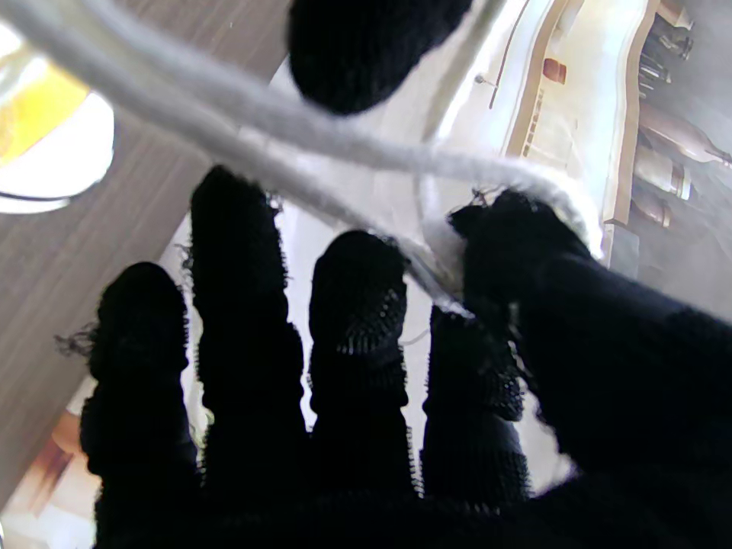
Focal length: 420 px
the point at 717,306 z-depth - 72.5 cm
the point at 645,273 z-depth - 70.9 cm
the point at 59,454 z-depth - 37.3 cm
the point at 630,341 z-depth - 5.9 cm
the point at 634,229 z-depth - 71.9 cm
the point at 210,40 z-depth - 27.7 cm
